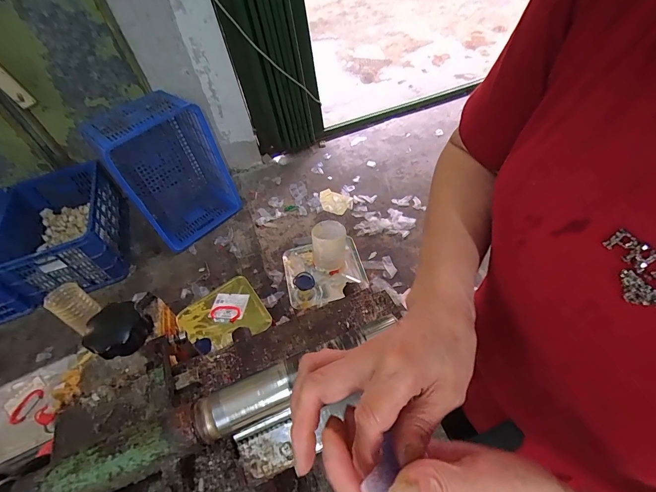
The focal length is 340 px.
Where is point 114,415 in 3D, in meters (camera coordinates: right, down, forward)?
(-0.194, 0.155, 0.312)

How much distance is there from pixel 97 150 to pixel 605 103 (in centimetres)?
160.0

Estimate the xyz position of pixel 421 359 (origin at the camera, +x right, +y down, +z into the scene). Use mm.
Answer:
(54, 66, 198)

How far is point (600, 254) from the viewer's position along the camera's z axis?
0.580ft

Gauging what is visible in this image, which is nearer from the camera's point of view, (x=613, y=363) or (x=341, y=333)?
(x=613, y=363)

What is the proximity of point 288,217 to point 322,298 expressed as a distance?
0.858 meters

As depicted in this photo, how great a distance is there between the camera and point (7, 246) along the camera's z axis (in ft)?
5.172

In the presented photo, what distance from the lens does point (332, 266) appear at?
42.36 inches

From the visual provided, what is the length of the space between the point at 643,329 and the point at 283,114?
6.960 ft

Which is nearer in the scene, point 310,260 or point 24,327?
point 310,260

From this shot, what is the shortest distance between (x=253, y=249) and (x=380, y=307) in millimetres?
1350

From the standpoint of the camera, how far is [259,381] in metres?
0.277

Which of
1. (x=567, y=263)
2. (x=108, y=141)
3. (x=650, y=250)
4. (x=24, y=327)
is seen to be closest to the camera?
(x=650, y=250)

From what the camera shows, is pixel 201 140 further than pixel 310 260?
Yes

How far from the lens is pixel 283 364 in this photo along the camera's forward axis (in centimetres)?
28.3

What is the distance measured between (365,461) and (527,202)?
0.177 metres

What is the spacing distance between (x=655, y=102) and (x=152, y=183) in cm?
191.0

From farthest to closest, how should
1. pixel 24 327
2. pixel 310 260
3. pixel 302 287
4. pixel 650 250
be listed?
pixel 24 327 → pixel 310 260 → pixel 302 287 → pixel 650 250

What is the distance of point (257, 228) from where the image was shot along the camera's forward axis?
1.751 m

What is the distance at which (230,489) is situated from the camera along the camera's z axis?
0.874ft

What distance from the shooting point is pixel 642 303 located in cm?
16.4

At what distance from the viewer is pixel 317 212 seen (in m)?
1.804

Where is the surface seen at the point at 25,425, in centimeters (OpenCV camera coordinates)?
(-81.3, 48.2, 92.0)
